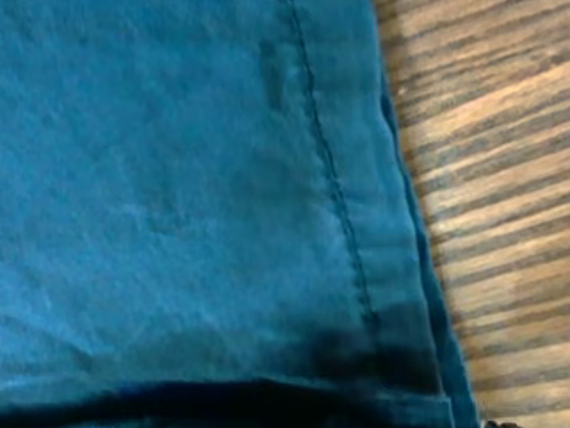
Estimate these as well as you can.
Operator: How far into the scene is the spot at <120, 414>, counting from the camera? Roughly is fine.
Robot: Around 14 centimetres.
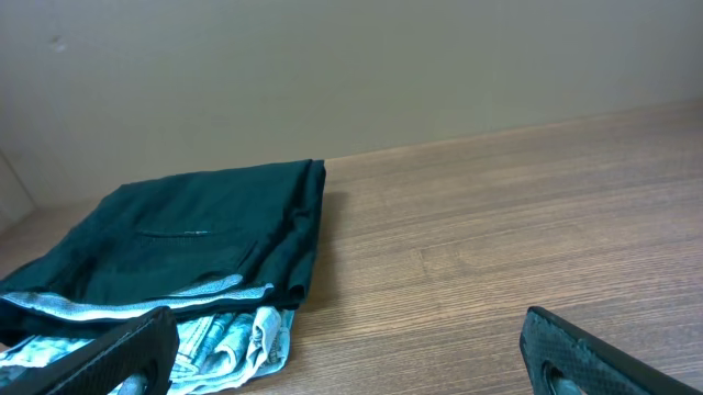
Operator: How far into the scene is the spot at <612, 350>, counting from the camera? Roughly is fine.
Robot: Around 7 centimetres.
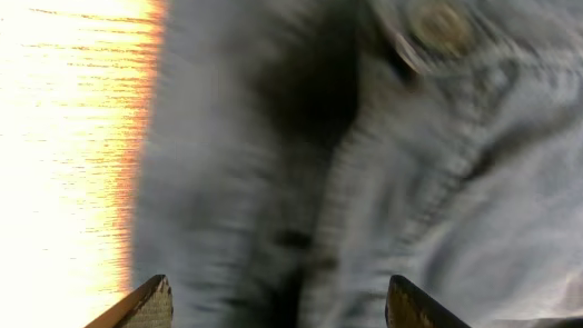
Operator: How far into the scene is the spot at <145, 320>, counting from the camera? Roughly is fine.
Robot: Around 8 centimetres.
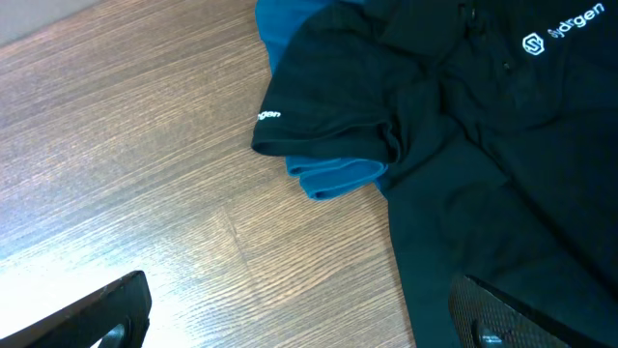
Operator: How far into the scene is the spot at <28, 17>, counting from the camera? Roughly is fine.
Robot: Around 33 centimetres.
